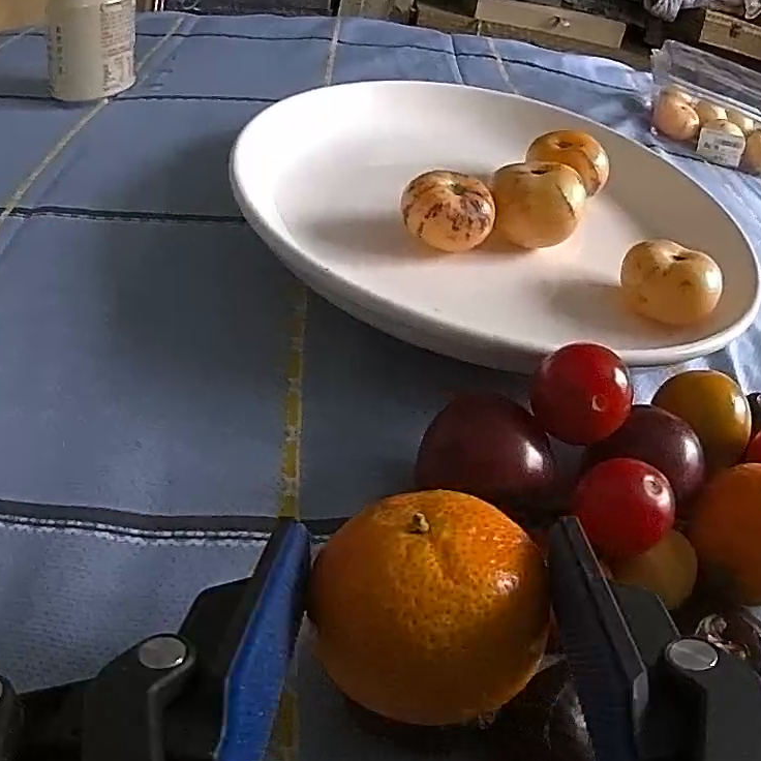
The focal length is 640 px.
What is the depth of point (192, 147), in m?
0.34
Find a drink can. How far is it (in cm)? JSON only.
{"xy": [91, 9], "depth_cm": 31.9}
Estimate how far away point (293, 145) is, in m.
0.30
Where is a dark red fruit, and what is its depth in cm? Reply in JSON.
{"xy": [653, 434], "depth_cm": 18.1}
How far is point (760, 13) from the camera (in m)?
1.14
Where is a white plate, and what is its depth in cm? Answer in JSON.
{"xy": [326, 163], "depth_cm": 31.2}
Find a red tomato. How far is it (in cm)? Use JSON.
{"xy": [579, 388], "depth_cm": 17.1}
